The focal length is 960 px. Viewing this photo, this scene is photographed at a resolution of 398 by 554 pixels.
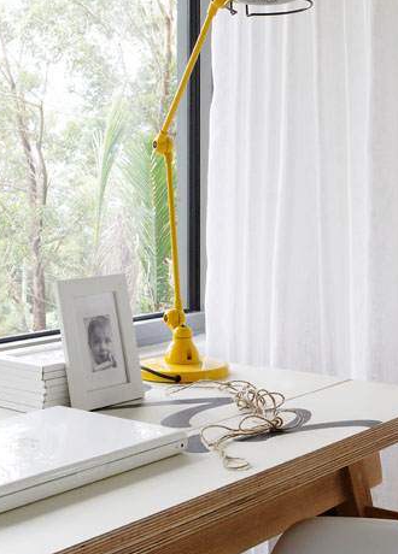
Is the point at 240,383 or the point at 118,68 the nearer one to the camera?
the point at 240,383

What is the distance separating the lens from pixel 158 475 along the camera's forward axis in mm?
1164

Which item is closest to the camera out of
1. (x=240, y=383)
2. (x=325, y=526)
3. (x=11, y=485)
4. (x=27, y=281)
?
(x=11, y=485)

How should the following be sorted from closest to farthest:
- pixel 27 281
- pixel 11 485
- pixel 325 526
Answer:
pixel 11 485, pixel 325 526, pixel 27 281

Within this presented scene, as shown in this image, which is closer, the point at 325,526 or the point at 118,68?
the point at 325,526

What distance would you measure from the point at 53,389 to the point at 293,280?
71 centimetres

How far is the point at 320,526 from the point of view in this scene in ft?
4.15

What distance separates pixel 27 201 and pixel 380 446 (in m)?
0.88

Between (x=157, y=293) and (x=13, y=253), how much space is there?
16.4 inches

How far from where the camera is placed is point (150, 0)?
84.7 inches

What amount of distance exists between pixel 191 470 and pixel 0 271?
803 mm

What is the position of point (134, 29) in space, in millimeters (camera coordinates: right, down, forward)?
(-142, -547, 2104)

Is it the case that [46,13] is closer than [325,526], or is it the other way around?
[325,526]

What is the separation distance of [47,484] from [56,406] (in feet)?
1.08

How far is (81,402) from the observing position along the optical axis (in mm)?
1403

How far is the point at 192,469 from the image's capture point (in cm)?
118

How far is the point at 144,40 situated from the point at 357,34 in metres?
0.52

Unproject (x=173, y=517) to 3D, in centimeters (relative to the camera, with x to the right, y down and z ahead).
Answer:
(-3, 25, 104)

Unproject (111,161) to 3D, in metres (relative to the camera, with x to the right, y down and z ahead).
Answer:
(-0.18, -0.25, 2.05)

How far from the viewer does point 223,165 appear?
208cm

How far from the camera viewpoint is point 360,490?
4.64 ft

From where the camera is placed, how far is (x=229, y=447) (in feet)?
4.18

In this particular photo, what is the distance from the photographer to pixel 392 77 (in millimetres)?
1765
